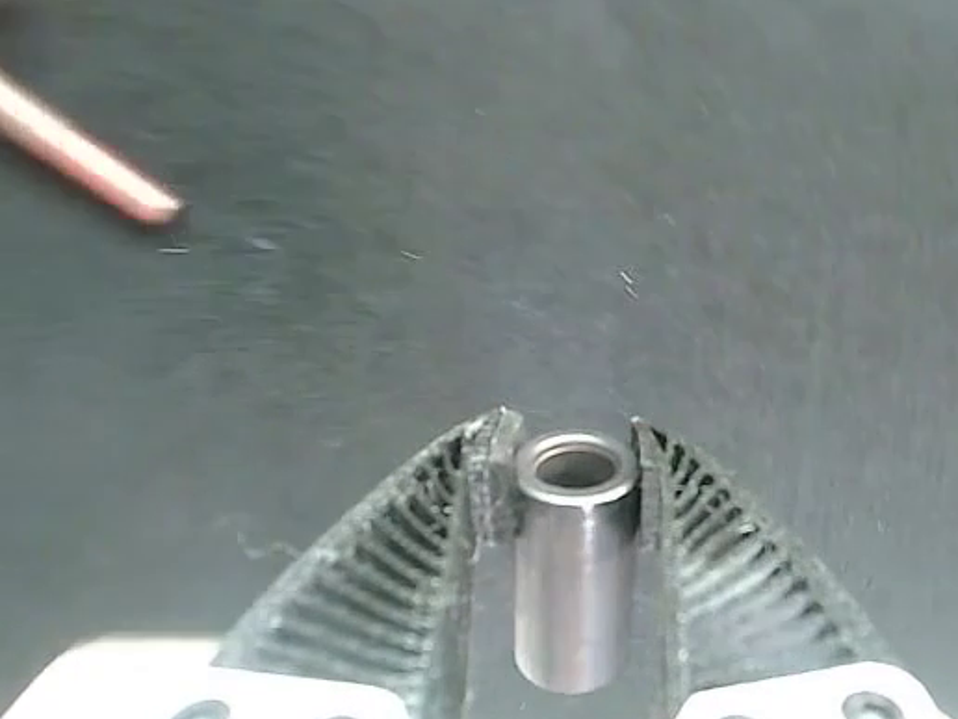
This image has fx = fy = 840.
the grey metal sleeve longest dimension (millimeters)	39
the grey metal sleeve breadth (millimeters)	17
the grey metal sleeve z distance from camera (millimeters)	117
